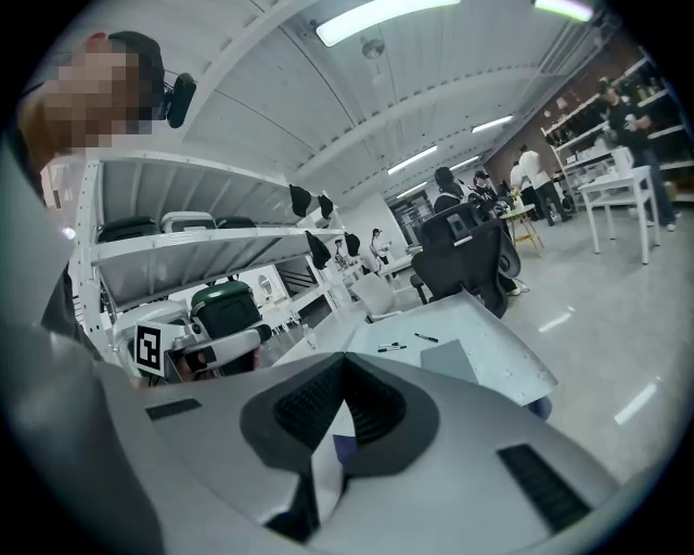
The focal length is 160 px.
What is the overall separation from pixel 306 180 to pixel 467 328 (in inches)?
122.70

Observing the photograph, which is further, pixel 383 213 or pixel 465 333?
pixel 383 213

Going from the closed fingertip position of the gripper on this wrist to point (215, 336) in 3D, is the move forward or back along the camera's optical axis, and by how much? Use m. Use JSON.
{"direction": "forward", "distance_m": 0.411}

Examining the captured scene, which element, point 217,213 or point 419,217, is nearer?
point 217,213

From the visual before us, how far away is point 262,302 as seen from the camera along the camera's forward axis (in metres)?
3.64

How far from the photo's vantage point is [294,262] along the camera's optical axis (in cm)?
478.1

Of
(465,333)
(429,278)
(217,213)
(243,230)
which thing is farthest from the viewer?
(217,213)

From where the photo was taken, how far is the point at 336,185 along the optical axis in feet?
12.17

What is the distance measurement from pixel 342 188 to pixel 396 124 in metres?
2.07

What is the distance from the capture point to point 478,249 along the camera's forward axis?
702mm

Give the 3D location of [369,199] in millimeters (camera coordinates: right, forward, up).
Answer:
(701, 5014, 2386)

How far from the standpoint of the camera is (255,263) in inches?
49.64

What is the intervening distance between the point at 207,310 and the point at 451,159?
6.60 m

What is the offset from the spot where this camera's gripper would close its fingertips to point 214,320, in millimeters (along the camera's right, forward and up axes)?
(-525, 428, -134)

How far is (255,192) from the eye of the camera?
1.04 metres

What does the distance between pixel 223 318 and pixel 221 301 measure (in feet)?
0.23

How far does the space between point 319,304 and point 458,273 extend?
4.23m

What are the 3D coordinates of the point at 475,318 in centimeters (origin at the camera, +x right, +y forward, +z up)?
(53.0, 56.6, -18.5)

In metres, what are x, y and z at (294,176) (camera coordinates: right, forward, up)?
(-0.906, 2.484, 1.665)

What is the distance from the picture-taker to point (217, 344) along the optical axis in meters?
0.15

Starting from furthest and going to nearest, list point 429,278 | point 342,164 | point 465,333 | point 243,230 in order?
point 342,164
point 429,278
point 243,230
point 465,333

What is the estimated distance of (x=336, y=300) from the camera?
216.2 cm

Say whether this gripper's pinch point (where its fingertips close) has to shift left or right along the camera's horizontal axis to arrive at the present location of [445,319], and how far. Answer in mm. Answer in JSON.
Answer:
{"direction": "right", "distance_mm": 462}

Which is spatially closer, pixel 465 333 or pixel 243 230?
pixel 465 333

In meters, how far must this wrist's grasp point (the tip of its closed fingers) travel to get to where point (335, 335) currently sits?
1.18

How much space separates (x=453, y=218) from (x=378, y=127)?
231.1 cm

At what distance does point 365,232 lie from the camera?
5235 millimetres
